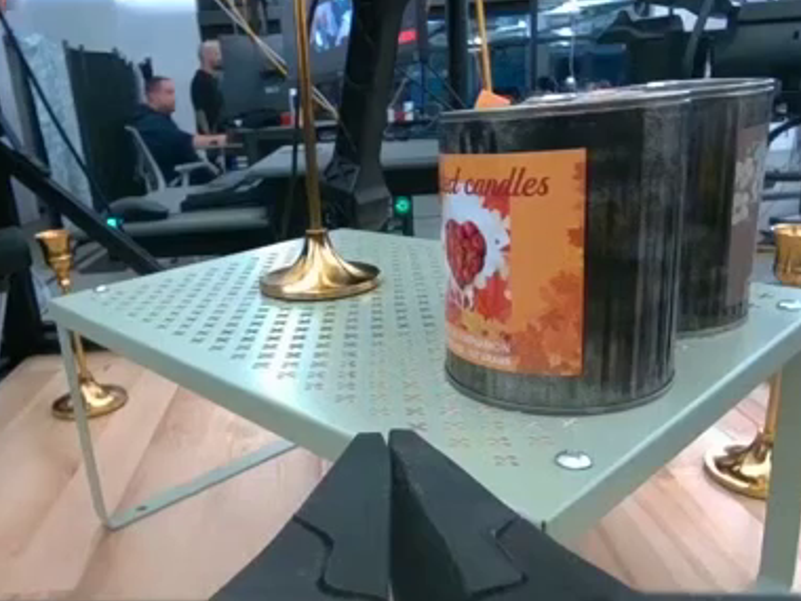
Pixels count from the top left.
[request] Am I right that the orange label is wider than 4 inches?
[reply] No.
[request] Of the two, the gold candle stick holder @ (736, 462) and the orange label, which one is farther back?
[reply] The gold candle stick holder.
